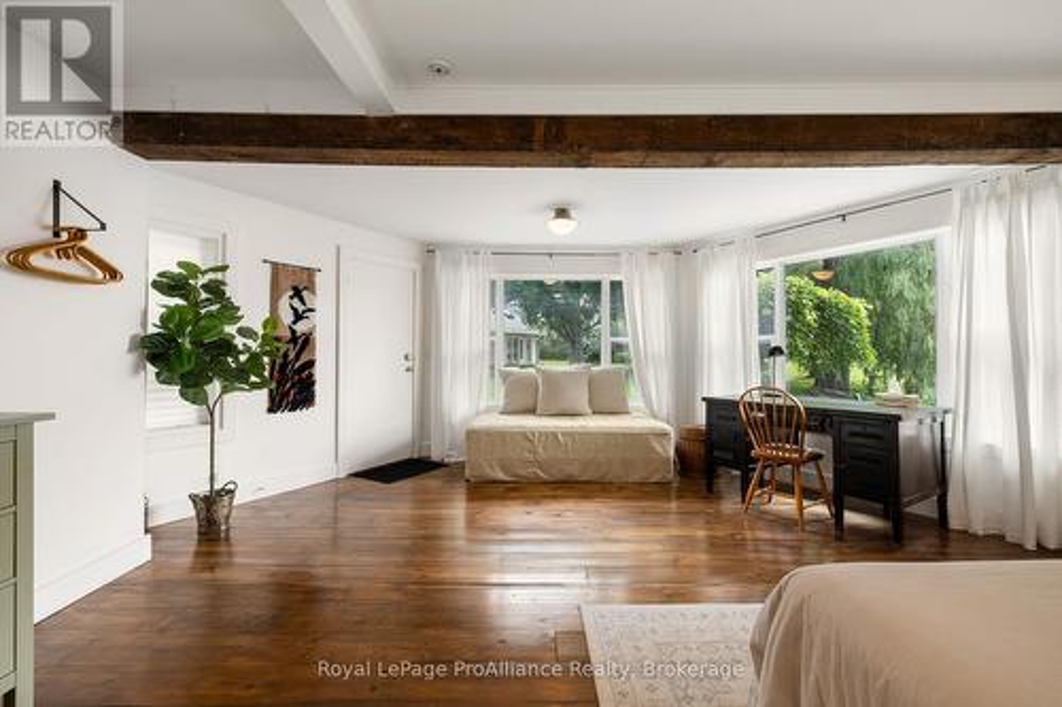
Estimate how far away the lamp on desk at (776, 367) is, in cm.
416.9
